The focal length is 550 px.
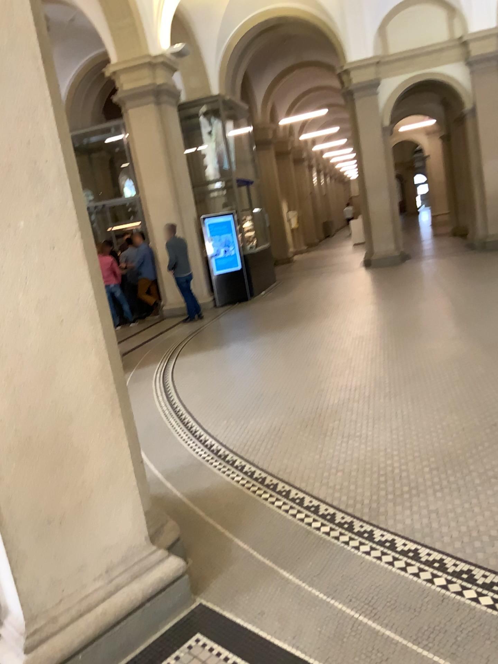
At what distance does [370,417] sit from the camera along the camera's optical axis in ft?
12.8

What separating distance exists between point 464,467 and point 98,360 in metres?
2.03

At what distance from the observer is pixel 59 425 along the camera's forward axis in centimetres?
196

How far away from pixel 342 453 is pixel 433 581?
4.23ft

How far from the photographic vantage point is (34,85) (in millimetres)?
1898

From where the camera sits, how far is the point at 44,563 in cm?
192

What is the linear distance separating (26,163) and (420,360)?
12.7 ft

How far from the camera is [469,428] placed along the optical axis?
3.45 metres

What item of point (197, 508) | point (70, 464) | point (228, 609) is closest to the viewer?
point (70, 464)

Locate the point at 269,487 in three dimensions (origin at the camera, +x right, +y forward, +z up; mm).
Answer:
(112, 3129, -891)

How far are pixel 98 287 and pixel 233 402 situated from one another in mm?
2762

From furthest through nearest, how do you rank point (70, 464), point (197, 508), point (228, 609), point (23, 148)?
point (197, 508) > point (228, 609) > point (70, 464) > point (23, 148)

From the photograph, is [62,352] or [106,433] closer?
[62,352]

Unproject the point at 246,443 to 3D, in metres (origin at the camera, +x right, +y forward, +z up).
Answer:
(-0.02, 3.83, -0.78)

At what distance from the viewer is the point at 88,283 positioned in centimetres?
205

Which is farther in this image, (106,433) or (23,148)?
(106,433)

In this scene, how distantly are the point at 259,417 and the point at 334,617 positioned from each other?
7.54ft

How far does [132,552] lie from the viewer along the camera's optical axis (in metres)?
2.19

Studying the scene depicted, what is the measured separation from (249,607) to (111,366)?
3.58 feet

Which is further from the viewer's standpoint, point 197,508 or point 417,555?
point 197,508

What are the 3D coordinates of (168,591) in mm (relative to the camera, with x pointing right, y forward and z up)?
(-327, 2223, -1049)

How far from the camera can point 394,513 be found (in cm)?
265

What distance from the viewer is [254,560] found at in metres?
2.47
